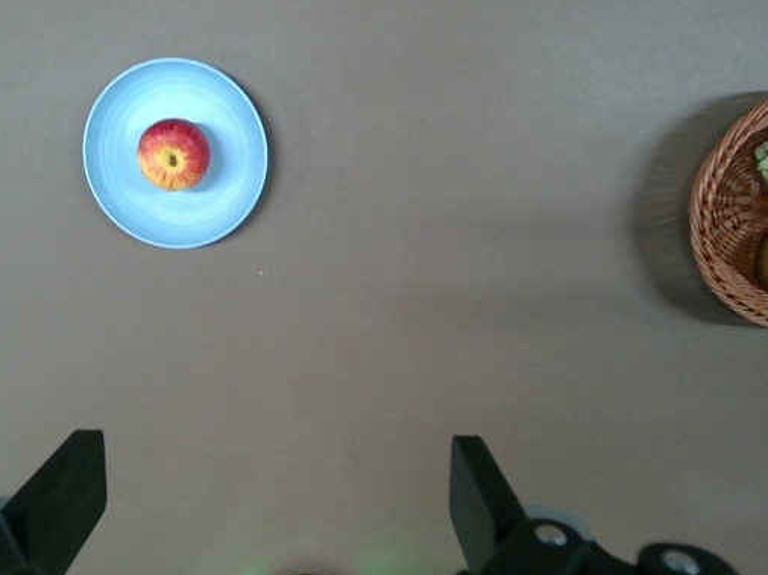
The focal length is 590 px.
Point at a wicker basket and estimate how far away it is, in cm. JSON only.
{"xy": [733, 210], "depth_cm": 59.6}
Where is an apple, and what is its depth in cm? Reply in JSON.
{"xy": [175, 149], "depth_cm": 58.2}
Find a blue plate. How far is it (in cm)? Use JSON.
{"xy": [161, 88], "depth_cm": 62.9}
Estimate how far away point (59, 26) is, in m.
0.629
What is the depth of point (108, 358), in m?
0.694
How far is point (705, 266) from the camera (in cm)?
57.0
